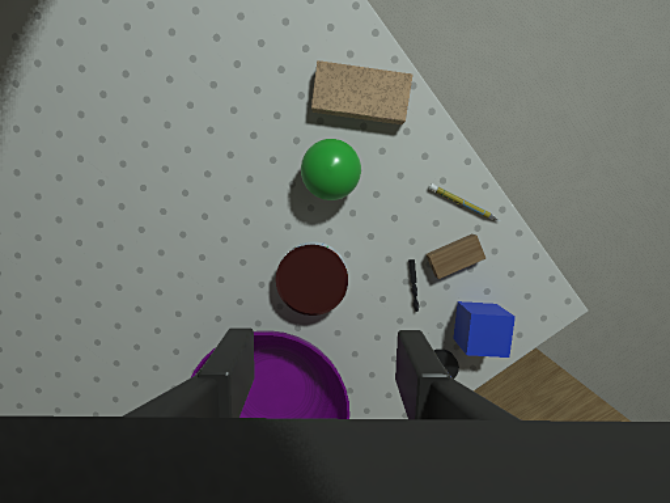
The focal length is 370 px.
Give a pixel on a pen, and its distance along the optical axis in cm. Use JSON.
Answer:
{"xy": [462, 202], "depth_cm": 43.7}

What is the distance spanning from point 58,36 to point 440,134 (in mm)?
454

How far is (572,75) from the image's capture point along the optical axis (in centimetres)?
126.7

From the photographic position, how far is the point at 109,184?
446 millimetres

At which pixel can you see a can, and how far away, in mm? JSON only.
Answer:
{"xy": [312, 278], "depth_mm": 425}

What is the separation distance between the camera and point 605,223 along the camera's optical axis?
1341 mm

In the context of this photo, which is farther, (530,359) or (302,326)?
(530,359)

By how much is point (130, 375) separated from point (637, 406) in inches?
71.05

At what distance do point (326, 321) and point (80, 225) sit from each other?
32.7 cm

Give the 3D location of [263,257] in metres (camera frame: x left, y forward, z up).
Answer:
(0.089, 0.457, -0.007)

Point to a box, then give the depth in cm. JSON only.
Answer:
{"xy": [361, 92], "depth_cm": 40.6}

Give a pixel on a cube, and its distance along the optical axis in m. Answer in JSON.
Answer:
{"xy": [483, 329], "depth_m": 0.417}

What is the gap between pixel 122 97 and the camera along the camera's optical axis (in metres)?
0.431

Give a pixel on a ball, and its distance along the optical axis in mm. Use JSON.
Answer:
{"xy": [330, 169], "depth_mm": 375}

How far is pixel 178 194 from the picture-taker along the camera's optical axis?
1.467 feet

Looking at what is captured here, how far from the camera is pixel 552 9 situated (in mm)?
1237

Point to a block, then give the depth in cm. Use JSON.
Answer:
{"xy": [456, 256], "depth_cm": 43.6}

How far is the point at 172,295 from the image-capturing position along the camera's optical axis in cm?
46.6

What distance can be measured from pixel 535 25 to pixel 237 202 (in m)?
1.329

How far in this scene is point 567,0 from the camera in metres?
1.232

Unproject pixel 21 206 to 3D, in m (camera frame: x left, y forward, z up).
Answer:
(0.384, 0.451, 0.055)

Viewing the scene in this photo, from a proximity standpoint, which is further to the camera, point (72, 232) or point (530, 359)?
point (530, 359)

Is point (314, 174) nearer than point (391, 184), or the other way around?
point (314, 174)
